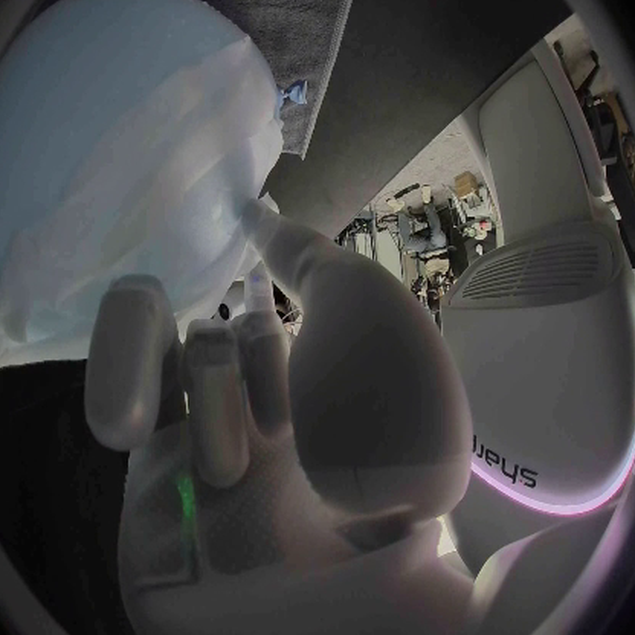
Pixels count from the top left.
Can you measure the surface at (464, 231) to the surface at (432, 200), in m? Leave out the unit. 0.48
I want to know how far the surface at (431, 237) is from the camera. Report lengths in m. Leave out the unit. 2.23
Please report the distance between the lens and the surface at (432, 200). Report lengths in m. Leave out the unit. 2.07
